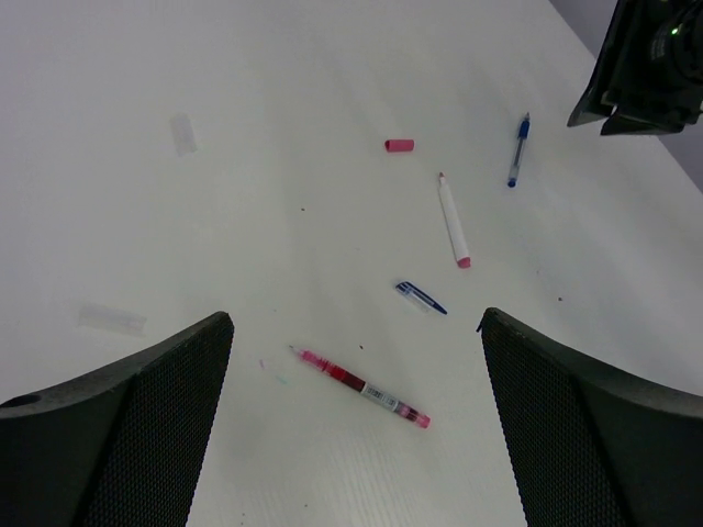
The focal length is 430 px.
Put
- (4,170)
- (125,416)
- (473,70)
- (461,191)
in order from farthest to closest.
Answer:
(473,70) > (461,191) > (4,170) > (125,416)

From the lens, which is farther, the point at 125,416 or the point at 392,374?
the point at 392,374

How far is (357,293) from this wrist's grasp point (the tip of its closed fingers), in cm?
22.5

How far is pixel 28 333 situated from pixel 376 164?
0.328 metres

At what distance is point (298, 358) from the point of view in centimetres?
33.4

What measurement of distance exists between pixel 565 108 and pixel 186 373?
2.087 ft

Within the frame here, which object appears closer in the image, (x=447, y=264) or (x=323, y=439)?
(x=323, y=439)

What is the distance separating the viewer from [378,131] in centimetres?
47.1

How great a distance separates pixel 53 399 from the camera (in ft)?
0.249

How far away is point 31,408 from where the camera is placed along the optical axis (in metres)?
0.068

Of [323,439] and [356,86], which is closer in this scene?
[323,439]

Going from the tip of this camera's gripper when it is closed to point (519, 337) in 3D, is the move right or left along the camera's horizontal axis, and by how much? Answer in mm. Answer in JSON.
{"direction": "right", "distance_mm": 45}

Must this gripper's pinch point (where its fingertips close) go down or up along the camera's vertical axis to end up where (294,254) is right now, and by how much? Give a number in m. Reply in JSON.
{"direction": "up", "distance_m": 0.028}

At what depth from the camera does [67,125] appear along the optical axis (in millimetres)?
370

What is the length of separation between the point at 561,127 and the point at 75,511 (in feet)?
2.082

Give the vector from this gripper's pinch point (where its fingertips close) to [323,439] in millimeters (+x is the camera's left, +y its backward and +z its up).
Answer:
(23, -163, -108)

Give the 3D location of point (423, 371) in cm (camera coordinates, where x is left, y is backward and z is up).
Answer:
(-5.4, -35.8, -8.8)

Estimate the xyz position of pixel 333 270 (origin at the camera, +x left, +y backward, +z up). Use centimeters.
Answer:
(2.1, -37.7, -0.5)

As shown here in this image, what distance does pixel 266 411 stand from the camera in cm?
31.0

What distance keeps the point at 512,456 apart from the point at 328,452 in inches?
8.46

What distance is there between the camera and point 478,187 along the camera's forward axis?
18.67 inches

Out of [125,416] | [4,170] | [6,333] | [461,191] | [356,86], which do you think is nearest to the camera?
[125,416]

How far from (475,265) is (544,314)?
8.3 centimetres

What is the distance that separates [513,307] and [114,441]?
1.268 feet

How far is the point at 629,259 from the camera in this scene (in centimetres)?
49.2

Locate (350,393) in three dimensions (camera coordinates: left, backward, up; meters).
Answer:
(0.005, -0.333, -0.099)

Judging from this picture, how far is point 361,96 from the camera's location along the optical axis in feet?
1.608
